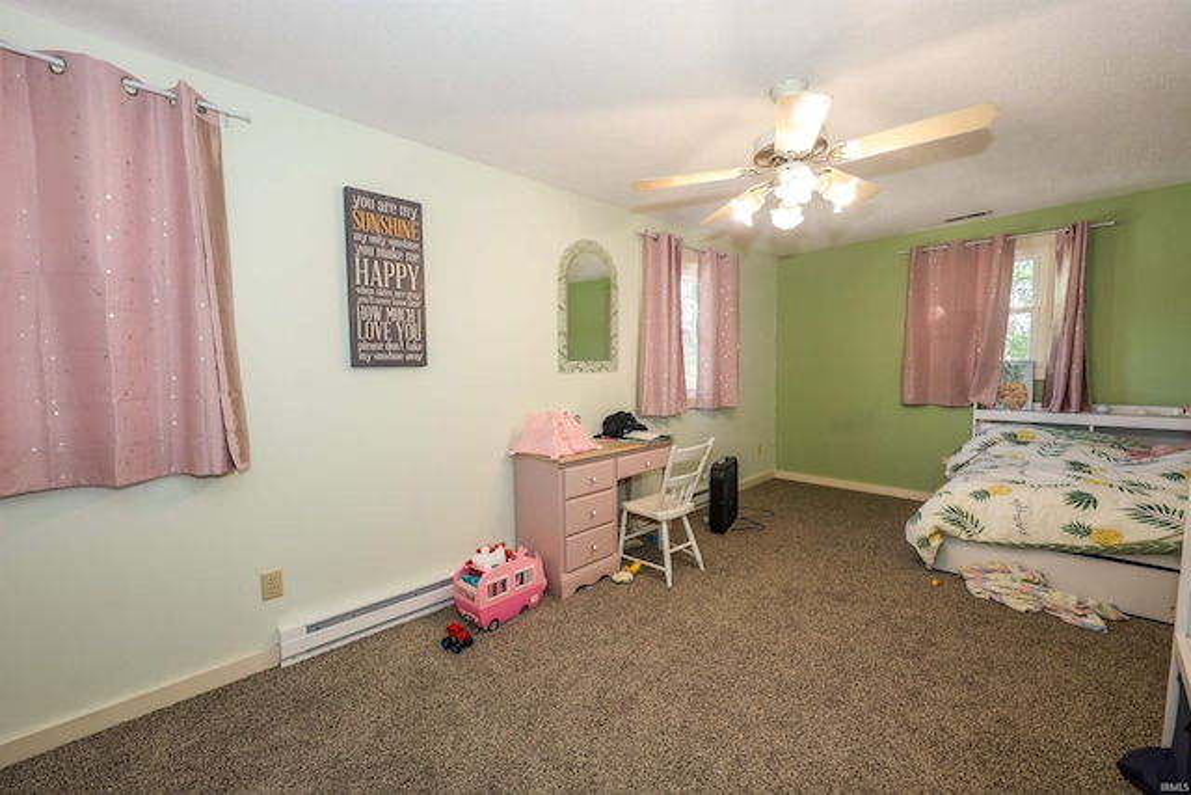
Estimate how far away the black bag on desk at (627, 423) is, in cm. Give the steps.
Edge pixels: (601, 436), (643, 423)
Actual size ≈ 28.8 cm
Size in the image = √((643 − 601)² + (436 − 423)²) = 44 px
Focal length ≈ 500 px
Depth = focal length × actual size ÷ size in the image = 500 × 28.8 ÷ 44 = 327.3 cm
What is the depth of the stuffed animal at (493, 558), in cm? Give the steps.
Edge pixels: (468, 564), (513, 551)
Actual size ≈ 23.0 cm
Size in the image = √((513 − 468)² + (564 − 551)²) = 47 px
Depth = focal length × actual size ÷ size in the image = 500 × 23.0 ÷ 47 = 244.7 cm
